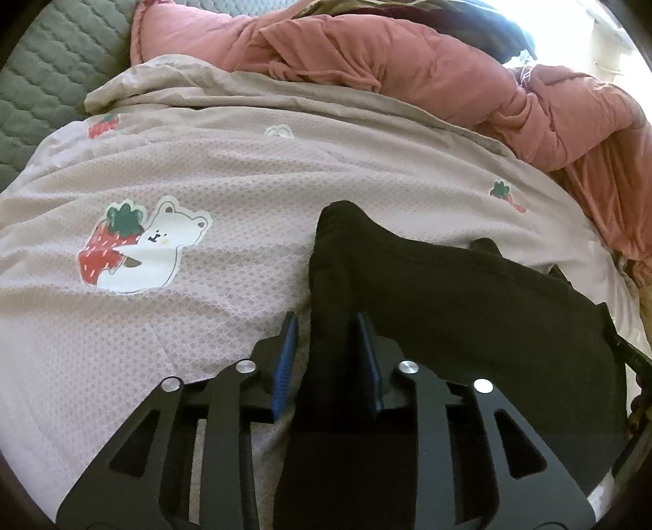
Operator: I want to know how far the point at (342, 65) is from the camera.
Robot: 27.3 centimetres
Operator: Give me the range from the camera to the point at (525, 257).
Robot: 20.4 centimetres
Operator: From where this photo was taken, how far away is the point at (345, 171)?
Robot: 21.0 centimetres
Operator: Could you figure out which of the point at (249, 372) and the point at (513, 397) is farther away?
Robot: the point at (513, 397)
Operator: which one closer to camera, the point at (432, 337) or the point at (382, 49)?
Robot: the point at (432, 337)
